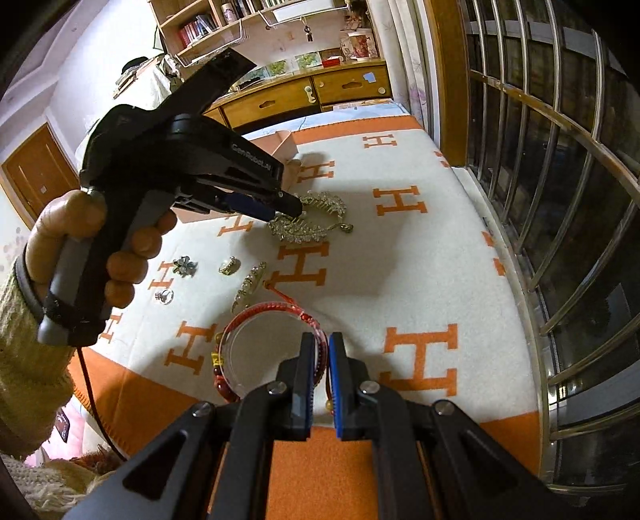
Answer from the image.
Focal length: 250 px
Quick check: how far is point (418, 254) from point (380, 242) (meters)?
0.033 m

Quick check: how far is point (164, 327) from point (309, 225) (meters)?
0.169 m

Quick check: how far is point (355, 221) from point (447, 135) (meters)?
0.817 m

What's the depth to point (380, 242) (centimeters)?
18.8 cm

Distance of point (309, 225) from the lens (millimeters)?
218 mm

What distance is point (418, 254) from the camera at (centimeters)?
17.1 cm

